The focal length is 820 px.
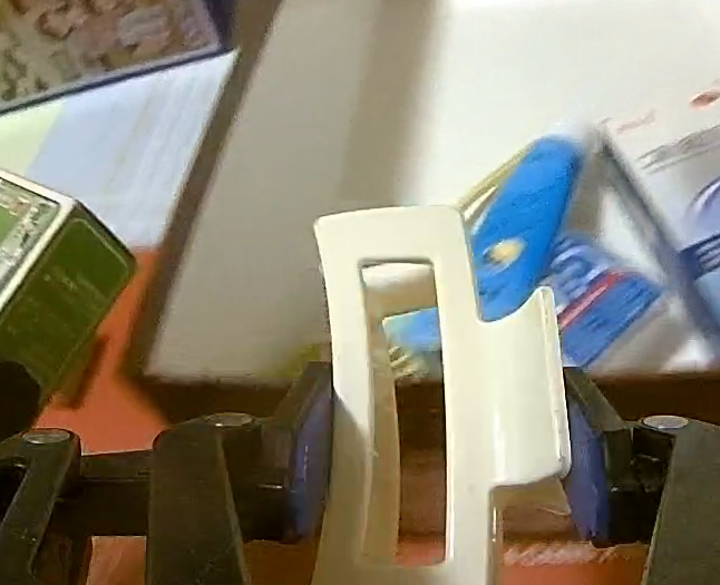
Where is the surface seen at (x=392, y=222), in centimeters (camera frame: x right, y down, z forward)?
(0.6, -1.2, 14.7)

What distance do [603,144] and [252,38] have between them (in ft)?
0.521

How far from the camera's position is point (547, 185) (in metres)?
0.342

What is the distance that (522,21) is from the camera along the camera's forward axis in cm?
46.1

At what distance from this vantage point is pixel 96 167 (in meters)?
0.481

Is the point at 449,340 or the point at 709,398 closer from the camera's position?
the point at 449,340

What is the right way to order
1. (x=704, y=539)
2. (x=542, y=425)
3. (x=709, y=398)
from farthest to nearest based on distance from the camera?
1. (x=709, y=398)
2. (x=542, y=425)
3. (x=704, y=539)

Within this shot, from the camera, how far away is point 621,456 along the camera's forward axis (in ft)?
0.324

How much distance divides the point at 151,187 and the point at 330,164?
0.119 m

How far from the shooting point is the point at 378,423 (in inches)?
5.23

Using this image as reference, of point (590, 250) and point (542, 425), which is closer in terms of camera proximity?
point (542, 425)

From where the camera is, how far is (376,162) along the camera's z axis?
421mm

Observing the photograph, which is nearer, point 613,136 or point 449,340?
point 449,340

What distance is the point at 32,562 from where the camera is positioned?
69mm

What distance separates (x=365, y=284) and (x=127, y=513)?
65 mm

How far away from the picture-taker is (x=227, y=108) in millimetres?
297

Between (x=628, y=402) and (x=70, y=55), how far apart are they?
1.441ft

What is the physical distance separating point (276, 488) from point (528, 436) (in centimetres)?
4.3

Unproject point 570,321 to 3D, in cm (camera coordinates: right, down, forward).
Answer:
(7.7, 1.1, 30.0)

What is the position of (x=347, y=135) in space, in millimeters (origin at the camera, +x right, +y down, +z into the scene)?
(-7, -79, 420)

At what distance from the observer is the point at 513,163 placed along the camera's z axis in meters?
0.388

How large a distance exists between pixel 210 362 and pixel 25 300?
9.3 cm

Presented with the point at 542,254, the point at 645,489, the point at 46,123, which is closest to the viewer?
the point at 645,489
